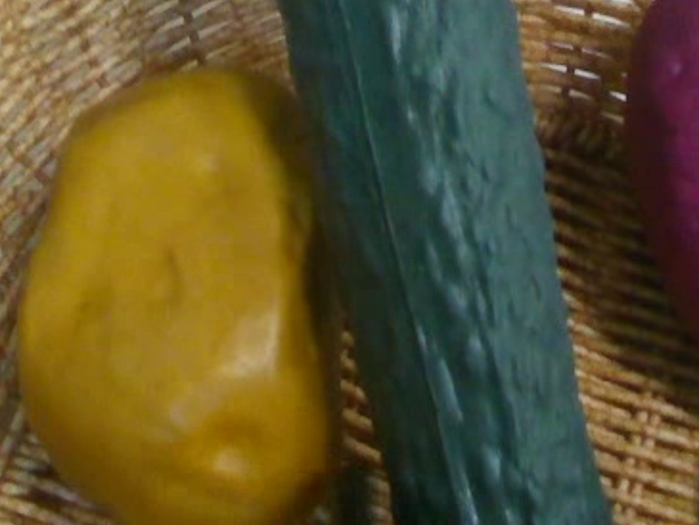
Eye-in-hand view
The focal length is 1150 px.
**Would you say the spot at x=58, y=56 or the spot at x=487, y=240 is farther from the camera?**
The spot at x=58, y=56.

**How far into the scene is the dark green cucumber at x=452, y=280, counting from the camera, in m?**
0.176 m.

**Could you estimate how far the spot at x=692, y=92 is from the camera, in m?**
0.222 m.

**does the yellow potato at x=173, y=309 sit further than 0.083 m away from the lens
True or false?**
True.

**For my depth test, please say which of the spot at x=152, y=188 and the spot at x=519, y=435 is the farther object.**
The spot at x=152, y=188.

